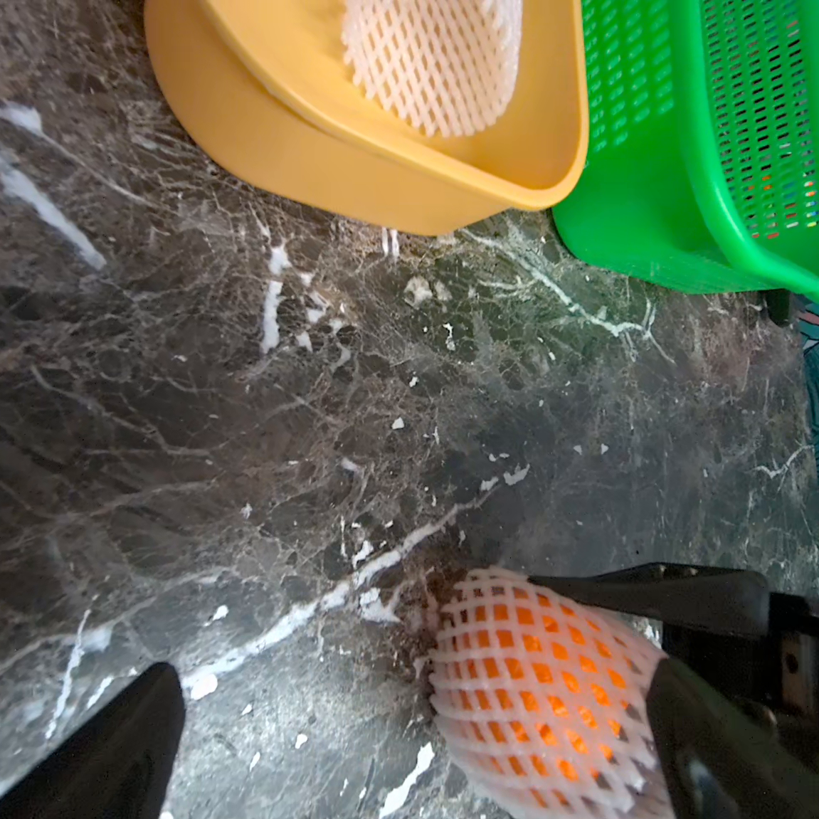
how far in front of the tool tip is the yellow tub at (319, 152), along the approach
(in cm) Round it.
Roughly 9 cm.
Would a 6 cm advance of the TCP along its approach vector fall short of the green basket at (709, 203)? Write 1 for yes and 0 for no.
1
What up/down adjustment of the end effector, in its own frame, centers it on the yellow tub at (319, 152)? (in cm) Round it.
Up by 9 cm.
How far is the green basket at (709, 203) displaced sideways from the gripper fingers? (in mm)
Right by 122 mm.
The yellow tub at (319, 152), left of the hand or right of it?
Left.
